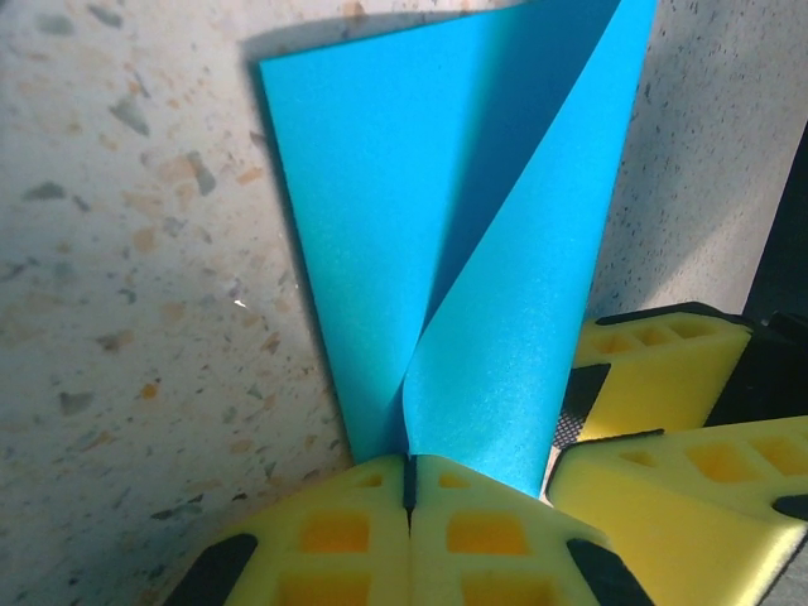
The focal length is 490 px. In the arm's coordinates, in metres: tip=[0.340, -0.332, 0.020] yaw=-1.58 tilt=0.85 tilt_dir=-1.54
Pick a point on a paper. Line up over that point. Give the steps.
Paper: pixel (450, 150)
Going straight down, the gripper lands at: (382, 464)
Gap right in the image ~ 0.010 m
Gap up in the image ~ 0.059 m
Image right, in the arm's axes = (cos(yaw), sin(yaw)) = (cos(-1.58), sin(-1.58)) = (-0.009, -1.000)
Image up, in the arm's axes = (-sin(yaw), cos(yaw)) = (1.000, -0.009)
Move = gap right * image right + gap up * image up = 0.010 * (-0.009, -1.000) + 0.059 * (1.000, -0.009) = (0.059, -0.011) m
New position = tip + move = (0.340, -0.332) + (0.059, -0.011) = (0.399, -0.343) m
Distance to move = sqrt(0.059**2 + (-0.011)**2) = 0.060 m
Lined up before the move (within 0.02 m)? 0.060 >= 0.02, so no
